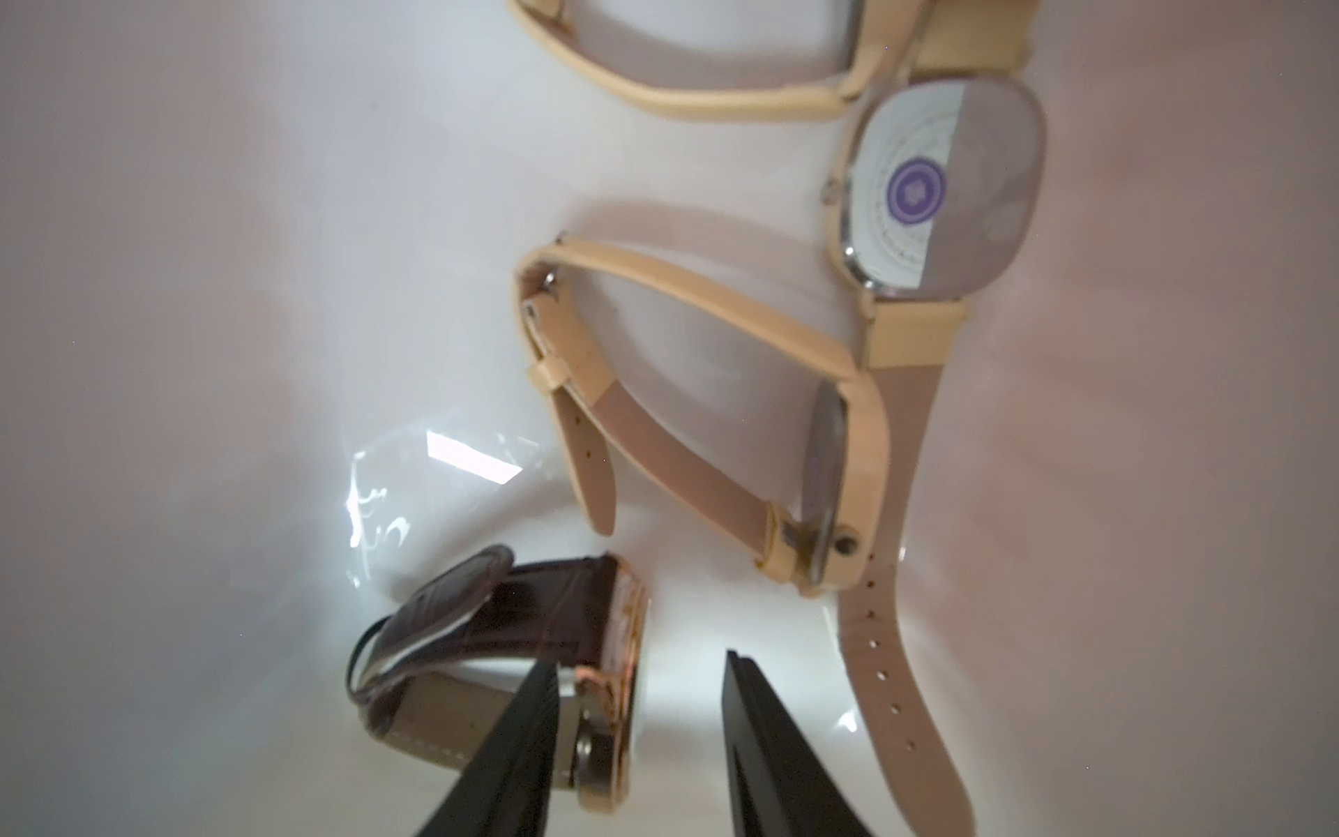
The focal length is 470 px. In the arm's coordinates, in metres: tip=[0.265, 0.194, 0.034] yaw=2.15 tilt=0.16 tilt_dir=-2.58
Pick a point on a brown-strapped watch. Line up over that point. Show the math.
Brown-strapped watch: at (523, 602)
Going straight down, the gripper lands at: (650, 606)
Error right in the picture: about -0.025 m
Error up in the picture: about 0.018 m
Picture right, in the arm's axes = (cos(yaw), sin(yaw)) = (cos(2.15), sin(2.15)) = (-0.547, 0.837)
Picture up, in the arm's axes = (-sin(yaw), cos(yaw)) = (-0.837, -0.547)
Move = error right * picture right + error up * picture up = -0.025 * (-0.547, 0.837) + 0.018 * (-0.837, -0.547) = (-0.001, -0.031) m
Goal = tip + move = (0.265, 0.194) + (-0.001, -0.031) = (0.264, 0.163) m
Distance to move = sqrt((-0.001)^2 + (-0.031)^2) = 0.031 m
Lined up before moving (within 0.02 m)? 0.031 >= 0.02, so no
